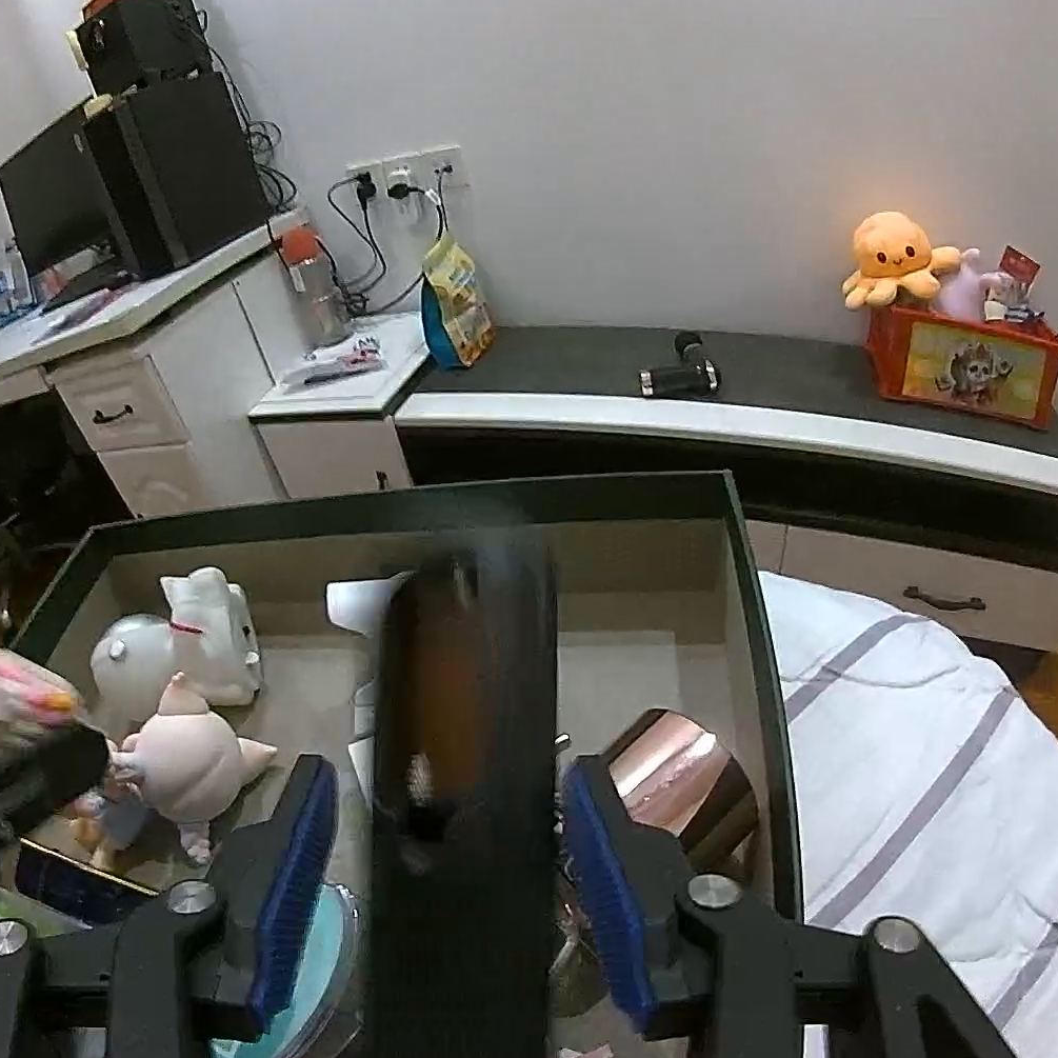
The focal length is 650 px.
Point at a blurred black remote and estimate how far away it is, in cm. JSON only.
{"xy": [463, 836], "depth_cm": 10.0}
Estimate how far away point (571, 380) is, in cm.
99.1
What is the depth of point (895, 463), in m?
0.71
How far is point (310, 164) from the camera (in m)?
1.07
